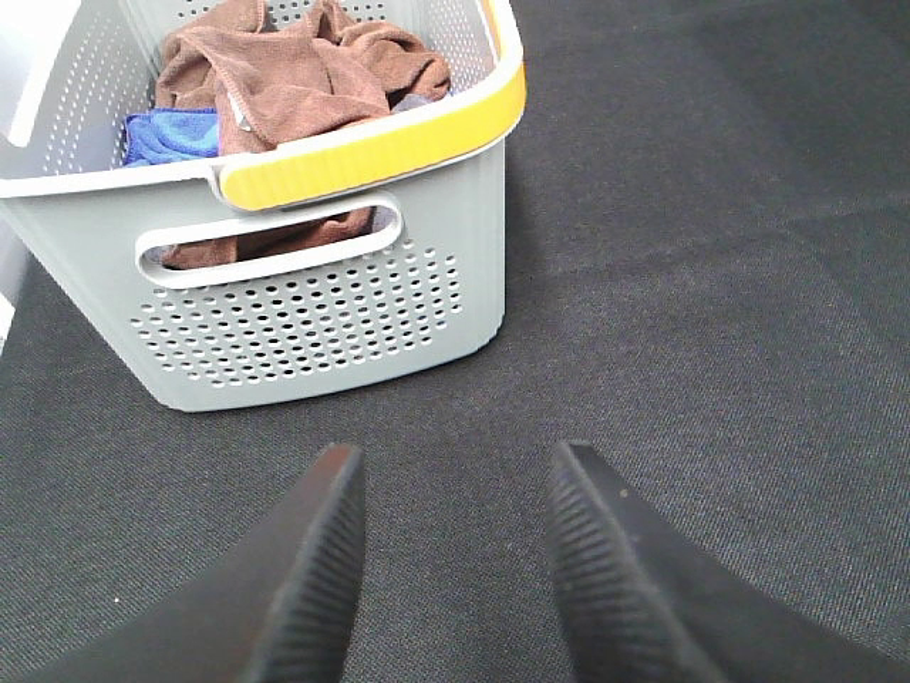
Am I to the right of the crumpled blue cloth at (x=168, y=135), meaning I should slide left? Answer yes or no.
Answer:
Yes
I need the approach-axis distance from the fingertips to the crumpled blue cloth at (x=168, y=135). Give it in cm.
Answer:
40.3
